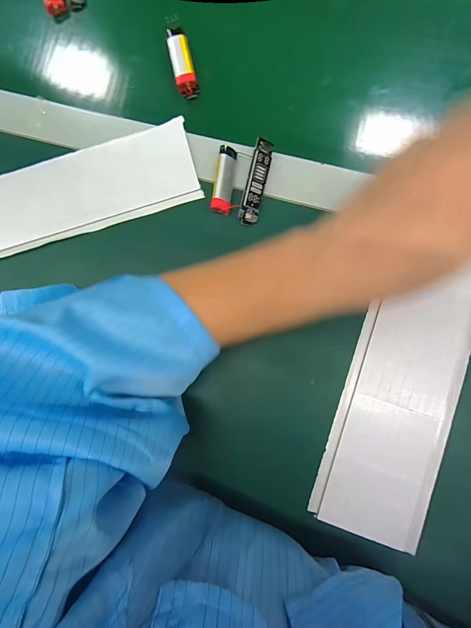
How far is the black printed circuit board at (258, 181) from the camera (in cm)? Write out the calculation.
Edge pixels: (267, 140), (246, 225)
Actual size ≈ 7.2 cm
Size in the image = √((267 − 246)² + (225 − 140)²) = 88 px
Focal length ≈ 310 px
Depth = focal length × actual size ÷ size in the image = 310 × 7.2 ÷ 88 = 25.4 cm
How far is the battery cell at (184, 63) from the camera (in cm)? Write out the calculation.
Edge pixels: (174, 27), (191, 99)
Actual size ≈ 6.8 cm
Size in the image = √((191 − 174)² + (99 − 27)²) = 74 px
Depth = focal length × actual size ÷ size in the image = 310 × 6.8 ÷ 74 = 28.5 cm
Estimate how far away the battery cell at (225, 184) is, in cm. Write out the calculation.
Edge pixels: (230, 147), (219, 213)
Actual size ≈ 5.7 cm
Size in the image = √((230 − 219)² + (213 − 147)²) = 67 px
Depth = focal length × actual size ÷ size in the image = 310 × 5.7 ÷ 67 = 26.4 cm
